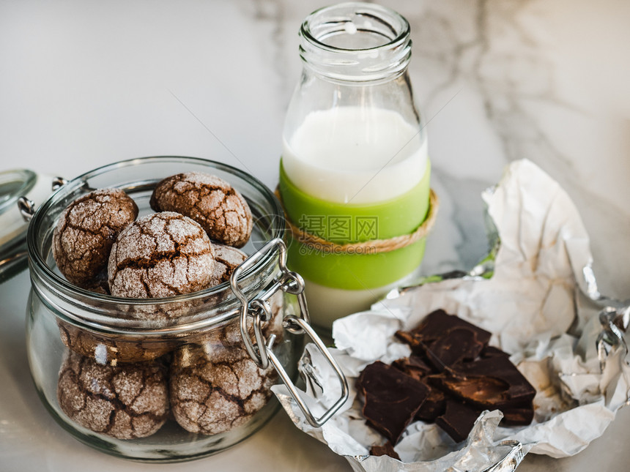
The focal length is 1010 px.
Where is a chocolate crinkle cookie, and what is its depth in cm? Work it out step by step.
Pixel: (114, 396)
Edges: (57, 384), (167, 407)
Apparent size = sqrt((167 - 57)^2 + (407 - 384)^2) = 112 px
Physical size ≈ 4.3 cm
Depth = focal length * physical size / apparent size = 1010 * 4.3 / 112 = 38.8 cm
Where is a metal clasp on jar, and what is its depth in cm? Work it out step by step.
Pixel: (288, 324)
Edges: (252, 255), (322, 424)
Apparent size = sqrt((322 - 252)^2 + (424 - 255)^2) = 183 px
Physical size ≈ 6.9 cm
Depth = focal length * physical size / apparent size = 1010 * 6.9 / 183 = 38.1 cm
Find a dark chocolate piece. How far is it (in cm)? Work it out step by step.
Pixel: (487, 383)
Edges: (429, 377), (535, 388)
Apparent size = sqrt((535 - 429)^2 + (388 - 377)^2) = 107 px
Physical size ≈ 4.5 cm
Depth = focal length * physical size / apparent size = 1010 * 4.5 / 107 = 42.5 cm
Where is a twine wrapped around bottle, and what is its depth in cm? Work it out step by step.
Pixel: (371, 243)
Edges: (294, 238), (432, 227)
Apparent size = sqrt((432 - 294)^2 + (238 - 227)^2) = 138 px
Physical size ≈ 6.2 cm
Depth = focal length * physical size / apparent size = 1010 * 6.2 / 138 = 45.4 cm
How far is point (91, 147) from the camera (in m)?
0.588
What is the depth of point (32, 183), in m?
0.500
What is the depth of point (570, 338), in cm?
46.0
